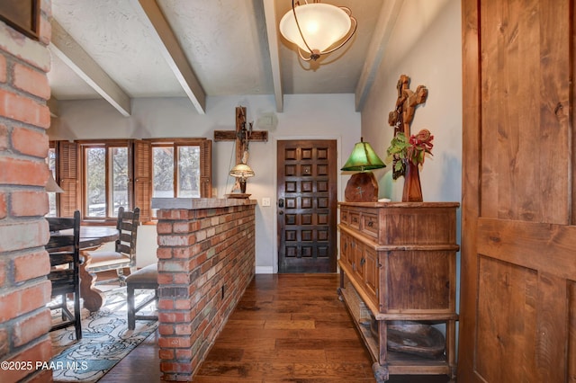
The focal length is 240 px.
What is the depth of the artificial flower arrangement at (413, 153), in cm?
148.6
